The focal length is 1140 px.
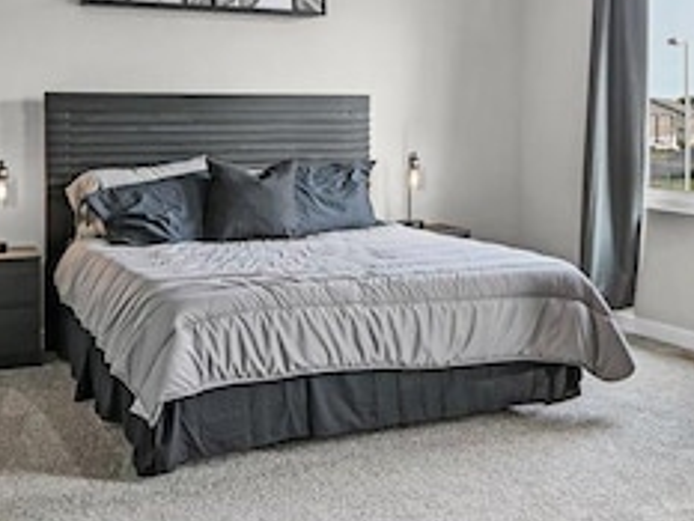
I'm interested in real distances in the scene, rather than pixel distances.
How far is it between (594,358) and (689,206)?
4.95ft

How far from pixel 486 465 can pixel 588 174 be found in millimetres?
2541

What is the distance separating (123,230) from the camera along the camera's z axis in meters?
5.25

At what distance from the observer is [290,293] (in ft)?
13.3

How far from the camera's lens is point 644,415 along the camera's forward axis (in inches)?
175

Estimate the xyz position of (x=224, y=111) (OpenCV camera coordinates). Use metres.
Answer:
(-0.64, -0.80, 6.11)

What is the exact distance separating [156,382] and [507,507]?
3.90 ft

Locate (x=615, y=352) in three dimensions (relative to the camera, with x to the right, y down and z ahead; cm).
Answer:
(105, 36, 442)

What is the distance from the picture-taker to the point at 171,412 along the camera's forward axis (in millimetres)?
3882

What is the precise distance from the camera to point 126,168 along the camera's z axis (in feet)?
19.3

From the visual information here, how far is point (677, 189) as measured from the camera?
5763 millimetres

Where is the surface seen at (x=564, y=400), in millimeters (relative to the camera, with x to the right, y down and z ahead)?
(866, 547, 4538)

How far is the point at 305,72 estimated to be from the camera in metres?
6.39

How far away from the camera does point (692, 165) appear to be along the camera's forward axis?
5.67 meters

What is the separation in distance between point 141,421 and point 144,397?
10cm

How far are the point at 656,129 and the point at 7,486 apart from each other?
11.9 ft

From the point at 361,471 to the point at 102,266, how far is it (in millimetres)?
1559

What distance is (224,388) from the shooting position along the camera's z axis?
3.99 metres
